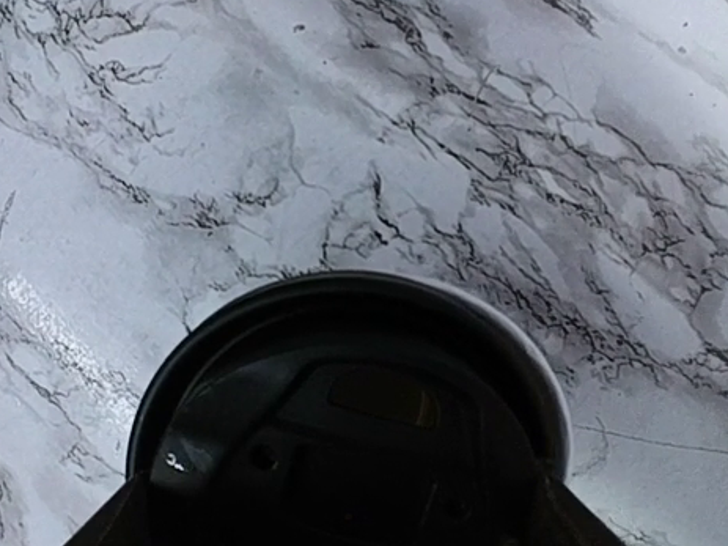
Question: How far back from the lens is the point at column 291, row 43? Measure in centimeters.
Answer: 22.0 cm

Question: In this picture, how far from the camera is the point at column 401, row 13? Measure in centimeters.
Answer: 22.5 cm

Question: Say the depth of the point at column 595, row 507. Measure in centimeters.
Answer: 22.2 cm

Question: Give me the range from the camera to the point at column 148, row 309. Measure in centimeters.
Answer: 20.9 cm

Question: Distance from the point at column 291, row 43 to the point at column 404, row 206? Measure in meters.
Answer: 0.087 m

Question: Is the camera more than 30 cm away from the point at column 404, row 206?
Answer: no

